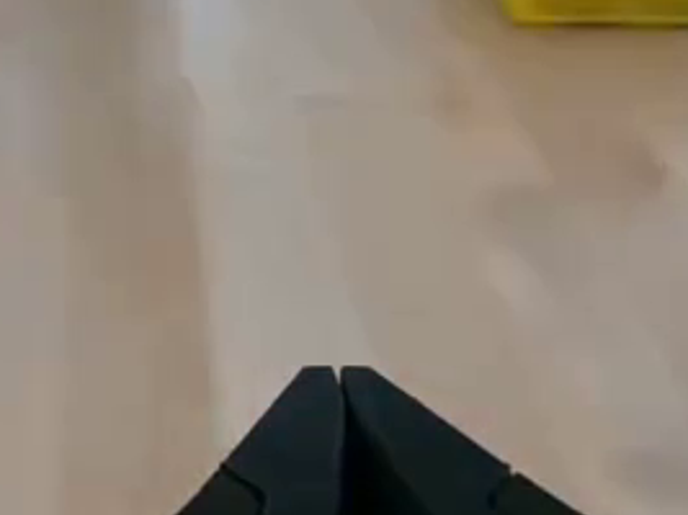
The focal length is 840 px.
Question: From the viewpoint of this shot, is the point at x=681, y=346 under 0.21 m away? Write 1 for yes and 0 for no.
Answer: 0

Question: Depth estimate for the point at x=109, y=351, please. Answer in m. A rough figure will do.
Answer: 0.26

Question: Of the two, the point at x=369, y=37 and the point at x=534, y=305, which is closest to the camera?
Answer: point at x=534, y=305

